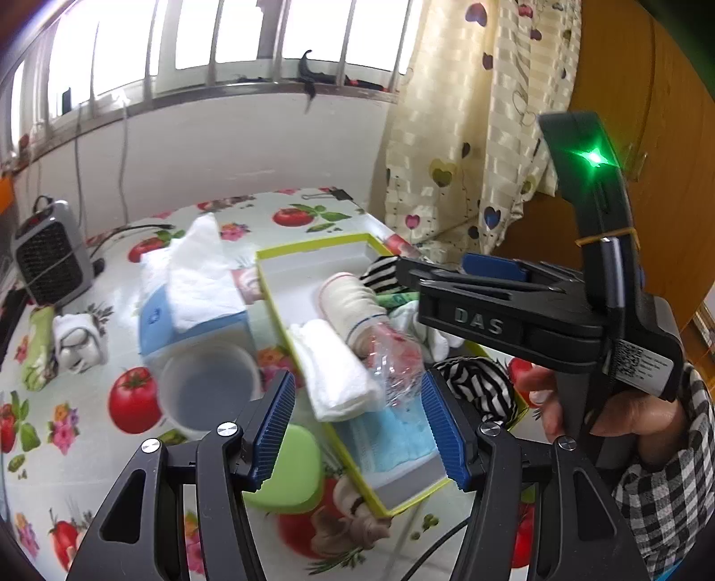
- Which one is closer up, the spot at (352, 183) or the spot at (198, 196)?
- The spot at (198, 196)
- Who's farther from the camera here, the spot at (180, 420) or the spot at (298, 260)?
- The spot at (298, 260)
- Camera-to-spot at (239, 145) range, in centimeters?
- Approximately 47.3 cm
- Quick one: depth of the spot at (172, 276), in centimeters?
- Approximately 19.3 cm
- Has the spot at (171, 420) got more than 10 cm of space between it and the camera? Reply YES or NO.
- YES
